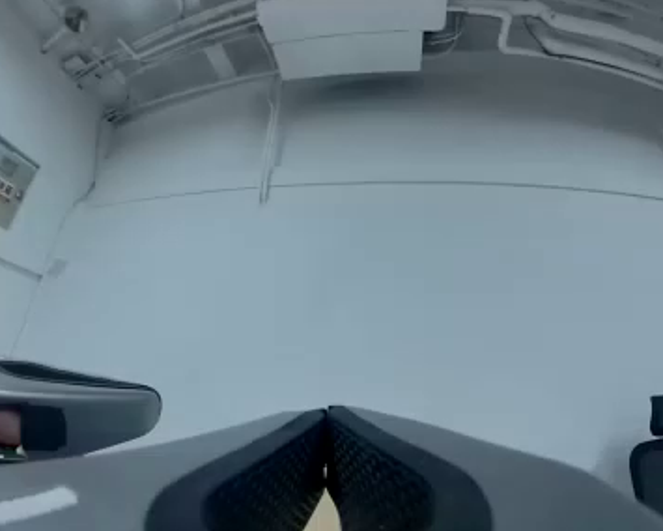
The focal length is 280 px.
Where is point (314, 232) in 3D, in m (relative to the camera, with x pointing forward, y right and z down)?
(1.409, -0.084, -0.164)

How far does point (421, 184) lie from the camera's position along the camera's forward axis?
1408mm

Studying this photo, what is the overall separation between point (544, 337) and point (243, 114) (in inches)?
87.98

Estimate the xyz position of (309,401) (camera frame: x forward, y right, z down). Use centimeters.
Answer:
(109.7, -9.3, 56.1)

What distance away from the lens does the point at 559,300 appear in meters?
1.050

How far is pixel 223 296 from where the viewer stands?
137.0 centimetres

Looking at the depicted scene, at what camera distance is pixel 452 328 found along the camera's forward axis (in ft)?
3.626

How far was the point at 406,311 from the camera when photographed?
3.845 feet

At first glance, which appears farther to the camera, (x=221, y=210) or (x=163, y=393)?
(x=221, y=210)

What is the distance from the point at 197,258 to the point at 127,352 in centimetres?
67.2

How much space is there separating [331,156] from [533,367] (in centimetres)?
147.1

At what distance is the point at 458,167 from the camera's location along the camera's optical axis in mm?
1407

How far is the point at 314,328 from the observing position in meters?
1.219

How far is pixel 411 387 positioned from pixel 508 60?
2.431 m

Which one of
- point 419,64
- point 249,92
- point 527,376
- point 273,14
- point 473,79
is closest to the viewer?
point 527,376

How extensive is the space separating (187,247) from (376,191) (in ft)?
3.637

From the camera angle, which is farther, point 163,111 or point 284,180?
point 163,111

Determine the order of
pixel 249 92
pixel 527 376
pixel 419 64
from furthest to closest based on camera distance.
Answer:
pixel 249 92, pixel 419 64, pixel 527 376

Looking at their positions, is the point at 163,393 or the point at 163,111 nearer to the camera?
the point at 163,393

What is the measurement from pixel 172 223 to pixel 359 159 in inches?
47.68

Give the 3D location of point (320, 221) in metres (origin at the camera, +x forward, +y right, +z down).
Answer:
(1.430, -0.057, -0.224)

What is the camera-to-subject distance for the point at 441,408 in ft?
3.255

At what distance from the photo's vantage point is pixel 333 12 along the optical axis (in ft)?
3.566
